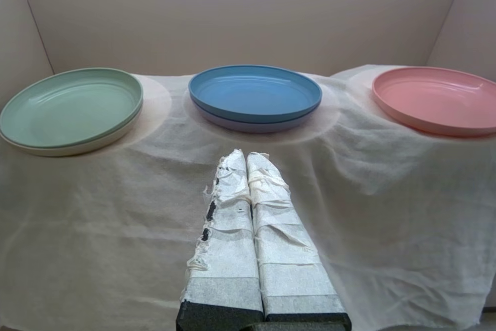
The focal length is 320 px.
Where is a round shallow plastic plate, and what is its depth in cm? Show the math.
Location: (250, 93)
Edges: (189, 90), (321, 97)
Span in pixels = √((321 − 189)² + (97 − 90)²) = 132 px
Real span ≈ 19.2 cm
Depth = focal length × real span ÷ span in pixels = 320 × 19.2 ÷ 132 = 46.5 cm
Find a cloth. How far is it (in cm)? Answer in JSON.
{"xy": [409, 197], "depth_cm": 43.9}
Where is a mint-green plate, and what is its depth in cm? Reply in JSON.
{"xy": [75, 106], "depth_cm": 46.7}
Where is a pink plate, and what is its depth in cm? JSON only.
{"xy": [447, 102], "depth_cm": 49.4}
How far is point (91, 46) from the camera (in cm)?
63.4
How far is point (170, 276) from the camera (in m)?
0.430
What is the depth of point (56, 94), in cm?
48.7
